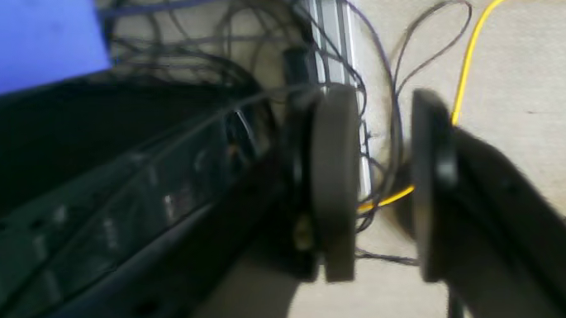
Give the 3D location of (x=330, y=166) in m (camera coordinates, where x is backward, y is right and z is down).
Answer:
(-0.091, 0.010, 0.001)

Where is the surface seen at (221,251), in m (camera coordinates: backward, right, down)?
(-0.073, -0.009, 0.014)

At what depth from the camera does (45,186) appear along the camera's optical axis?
1.517ft

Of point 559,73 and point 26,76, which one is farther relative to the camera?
point 559,73

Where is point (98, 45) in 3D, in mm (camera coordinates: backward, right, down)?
(-206, -74, -47)

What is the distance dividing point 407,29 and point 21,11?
0.557 meters

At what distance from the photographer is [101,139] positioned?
562mm

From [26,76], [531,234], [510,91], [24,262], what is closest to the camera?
[531,234]

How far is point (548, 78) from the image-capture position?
59.1 cm

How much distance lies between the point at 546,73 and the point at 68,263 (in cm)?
62.4

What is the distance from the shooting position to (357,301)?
869mm

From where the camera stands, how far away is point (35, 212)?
441 mm

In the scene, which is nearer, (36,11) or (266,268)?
(266,268)

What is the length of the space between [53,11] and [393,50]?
1.798 feet

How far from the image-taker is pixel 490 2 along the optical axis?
1.923ft

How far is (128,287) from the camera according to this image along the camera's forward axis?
2.63 inches

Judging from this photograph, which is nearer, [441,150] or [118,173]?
[441,150]

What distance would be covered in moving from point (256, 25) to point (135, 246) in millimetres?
379

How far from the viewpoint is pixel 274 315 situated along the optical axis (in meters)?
0.091

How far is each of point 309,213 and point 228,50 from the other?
2.327 ft

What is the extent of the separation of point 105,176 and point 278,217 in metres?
0.457

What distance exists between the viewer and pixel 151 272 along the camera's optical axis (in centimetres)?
6.9

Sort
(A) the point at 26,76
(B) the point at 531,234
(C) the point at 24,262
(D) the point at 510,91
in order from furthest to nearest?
(D) the point at 510,91 > (C) the point at 24,262 > (A) the point at 26,76 > (B) the point at 531,234
